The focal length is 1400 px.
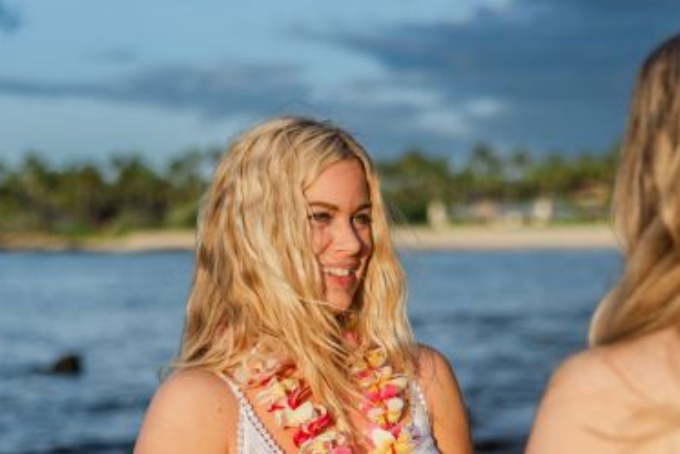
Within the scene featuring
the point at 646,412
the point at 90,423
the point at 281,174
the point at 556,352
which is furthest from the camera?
the point at 556,352

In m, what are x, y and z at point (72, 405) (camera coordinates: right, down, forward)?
(-5.07, 3.38, 26.61)

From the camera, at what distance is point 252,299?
10.9 ft

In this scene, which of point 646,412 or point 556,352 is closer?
point 646,412

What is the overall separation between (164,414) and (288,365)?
340mm

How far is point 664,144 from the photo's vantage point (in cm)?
200

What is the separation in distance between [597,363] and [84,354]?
37696 millimetres

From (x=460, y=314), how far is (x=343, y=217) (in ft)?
147

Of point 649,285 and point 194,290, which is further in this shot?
point 194,290

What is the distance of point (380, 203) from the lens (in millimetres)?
3518

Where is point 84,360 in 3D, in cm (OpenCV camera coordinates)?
(-673, 352, 3713)

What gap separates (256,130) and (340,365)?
0.60 metres

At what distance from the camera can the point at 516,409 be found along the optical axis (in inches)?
891

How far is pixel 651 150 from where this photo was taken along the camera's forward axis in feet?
6.64

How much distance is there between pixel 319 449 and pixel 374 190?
26.8 inches

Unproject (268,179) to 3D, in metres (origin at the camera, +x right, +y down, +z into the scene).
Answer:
(-0.17, -0.11, 3.30)

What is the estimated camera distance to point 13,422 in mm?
24536

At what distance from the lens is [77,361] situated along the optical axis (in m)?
33.2

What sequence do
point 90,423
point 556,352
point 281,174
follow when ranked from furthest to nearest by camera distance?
point 556,352 → point 90,423 → point 281,174

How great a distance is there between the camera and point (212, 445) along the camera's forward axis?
10.3 ft

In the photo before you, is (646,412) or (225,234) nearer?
(646,412)

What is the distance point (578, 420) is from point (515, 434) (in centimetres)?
1803

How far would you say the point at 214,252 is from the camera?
11.1ft
